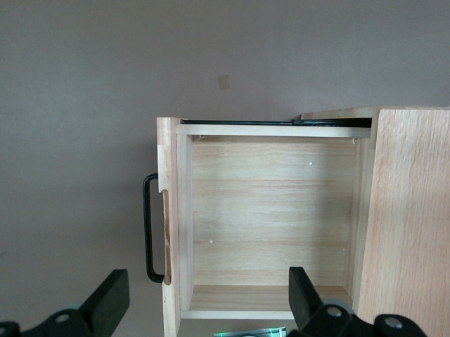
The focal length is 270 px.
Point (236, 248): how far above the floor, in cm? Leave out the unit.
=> 21.2
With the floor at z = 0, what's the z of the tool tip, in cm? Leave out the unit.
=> 48.4
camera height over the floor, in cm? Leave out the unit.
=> 63.6
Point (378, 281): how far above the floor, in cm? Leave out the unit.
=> 32.6
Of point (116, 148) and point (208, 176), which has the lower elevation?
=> point (116, 148)
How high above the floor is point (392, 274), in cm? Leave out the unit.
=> 32.6
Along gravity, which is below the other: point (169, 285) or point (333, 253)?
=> point (333, 253)
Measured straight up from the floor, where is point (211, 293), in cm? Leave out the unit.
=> 23.1
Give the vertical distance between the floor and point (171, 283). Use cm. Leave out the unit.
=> 30.7
